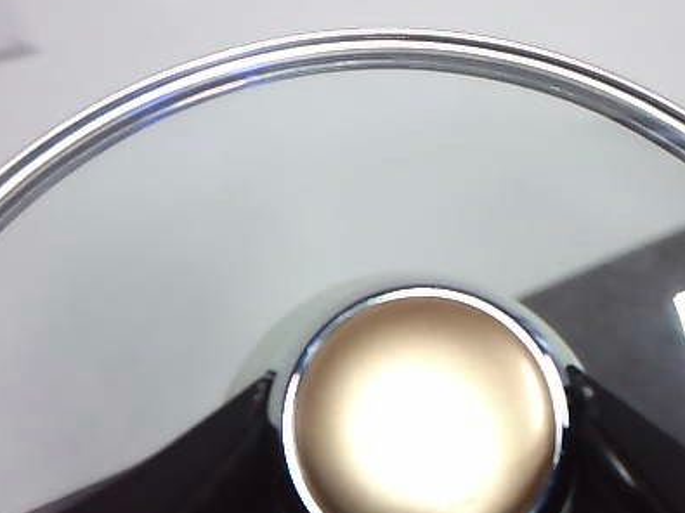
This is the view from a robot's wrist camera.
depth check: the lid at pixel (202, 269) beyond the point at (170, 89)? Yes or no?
yes
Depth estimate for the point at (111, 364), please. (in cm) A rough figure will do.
20 cm
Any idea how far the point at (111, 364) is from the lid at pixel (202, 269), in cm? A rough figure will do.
3 cm
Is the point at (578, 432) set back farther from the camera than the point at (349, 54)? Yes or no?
no
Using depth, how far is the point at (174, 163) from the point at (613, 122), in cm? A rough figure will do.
10 cm
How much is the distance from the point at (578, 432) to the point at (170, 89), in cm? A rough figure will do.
12 cm
